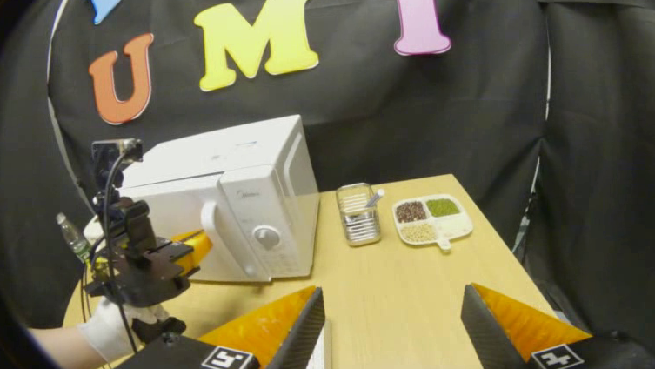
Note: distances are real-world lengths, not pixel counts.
range the point at [552, 192] to the point at [305, 179]: 80 cm.
the point at [264, 134] depth: 54 cm.
the point at [277, 130] observed depth: 55 cm.
depth of the point at [590, 310]: 49 cm.
the point at [277, 130] → the point at [264, 134] length: 3 cm.
lens-to-point at [322, 120] distance: 76 cm.
the point at [552, 192] camera depth: 70 cm.
depth of the point at [287, 152]: 48 cm.
